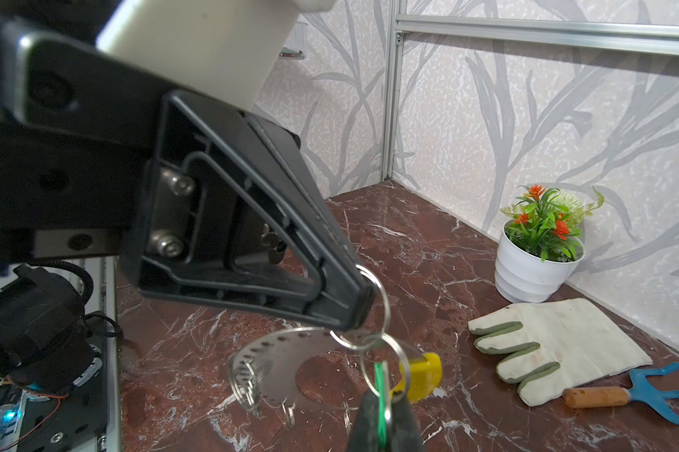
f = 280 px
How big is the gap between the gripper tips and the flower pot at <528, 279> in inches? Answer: around 17.3 inches
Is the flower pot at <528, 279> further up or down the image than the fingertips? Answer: up
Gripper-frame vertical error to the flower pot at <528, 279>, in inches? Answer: down by 6.4 inches
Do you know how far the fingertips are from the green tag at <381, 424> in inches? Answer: around 0.7 inches
